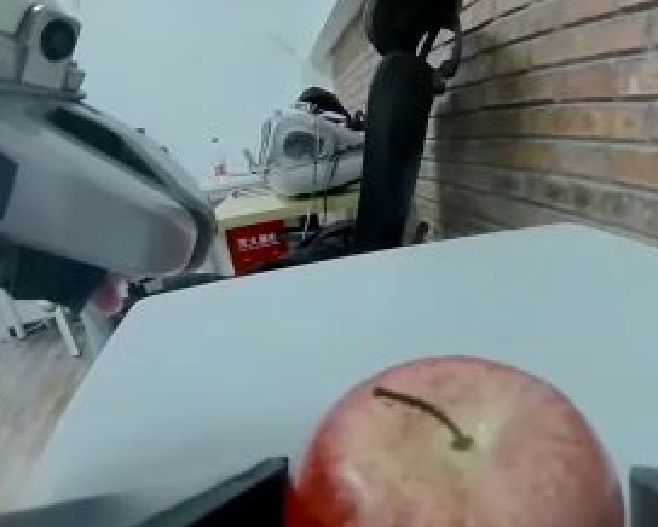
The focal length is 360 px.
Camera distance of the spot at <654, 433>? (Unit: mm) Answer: 123 mm
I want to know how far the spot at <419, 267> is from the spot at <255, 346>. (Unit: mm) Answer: 190 mm
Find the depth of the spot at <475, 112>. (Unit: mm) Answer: 724 mm
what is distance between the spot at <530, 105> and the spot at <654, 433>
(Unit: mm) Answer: 586 mm
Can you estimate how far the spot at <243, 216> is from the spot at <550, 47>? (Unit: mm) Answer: 888 mm
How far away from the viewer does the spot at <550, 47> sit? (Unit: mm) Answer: 465 mm
